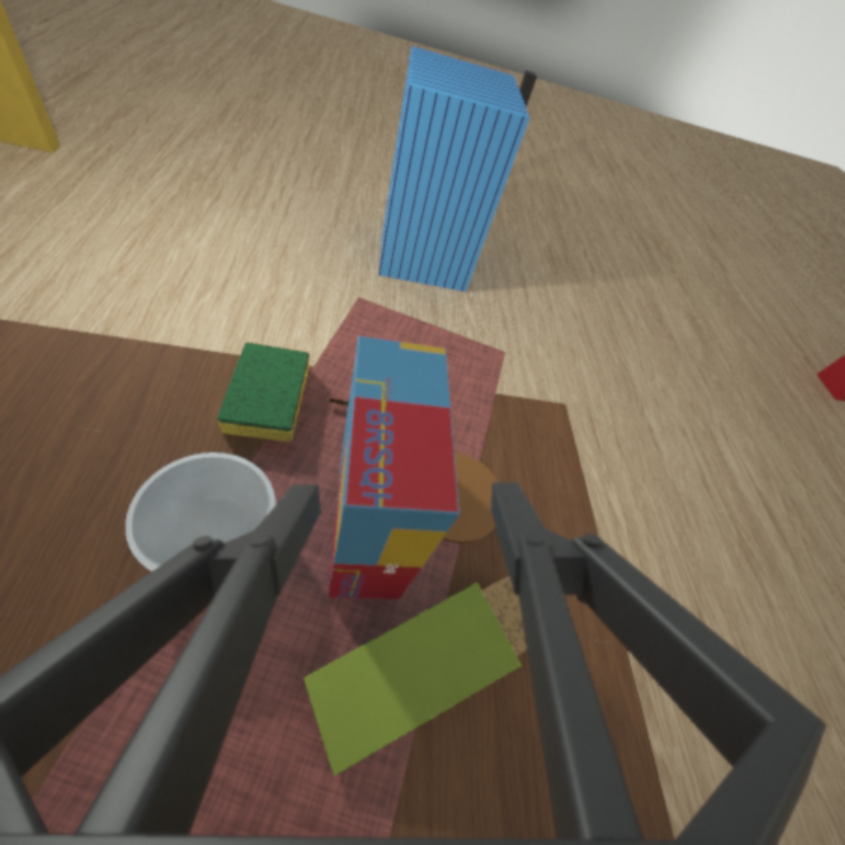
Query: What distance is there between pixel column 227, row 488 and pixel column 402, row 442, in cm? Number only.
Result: 20
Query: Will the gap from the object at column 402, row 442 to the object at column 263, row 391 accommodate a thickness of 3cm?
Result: yep
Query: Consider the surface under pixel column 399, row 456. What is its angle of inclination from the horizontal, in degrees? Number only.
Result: 0
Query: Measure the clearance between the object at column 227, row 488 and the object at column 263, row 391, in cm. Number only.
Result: 5
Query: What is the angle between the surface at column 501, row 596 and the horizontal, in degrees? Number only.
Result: 0
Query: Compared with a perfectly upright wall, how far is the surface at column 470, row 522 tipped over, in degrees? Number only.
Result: 90
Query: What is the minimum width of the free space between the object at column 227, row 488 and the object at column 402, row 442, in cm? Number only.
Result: 5
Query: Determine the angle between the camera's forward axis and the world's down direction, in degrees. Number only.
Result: 38
